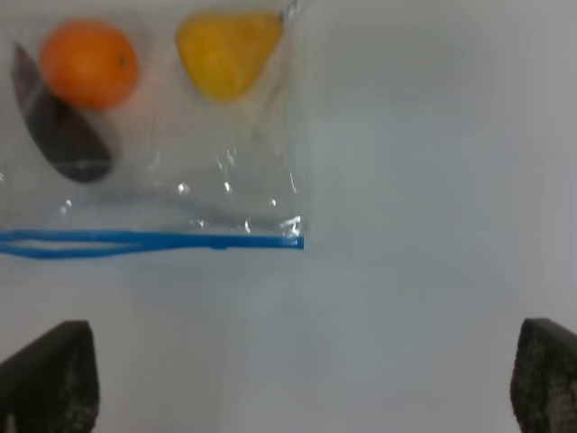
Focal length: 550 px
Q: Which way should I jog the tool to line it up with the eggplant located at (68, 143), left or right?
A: left
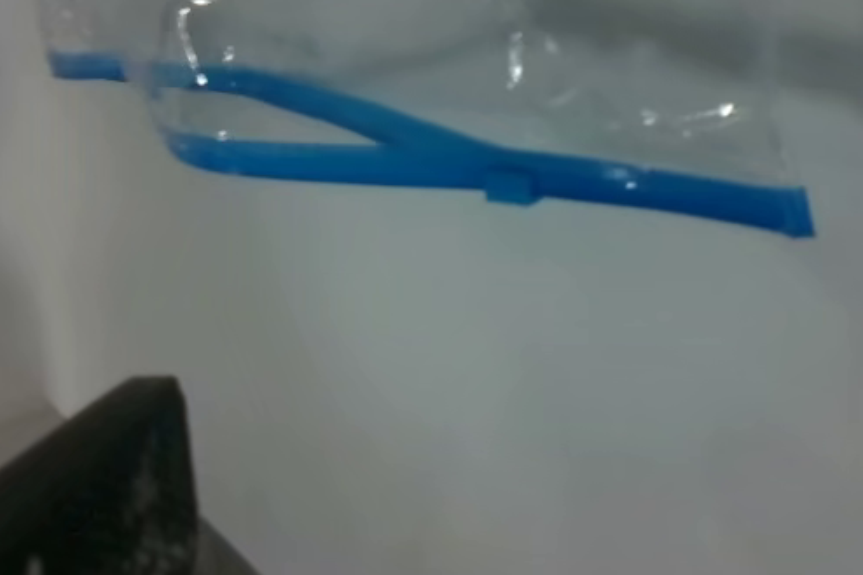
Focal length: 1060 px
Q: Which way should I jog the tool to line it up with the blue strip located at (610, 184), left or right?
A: right
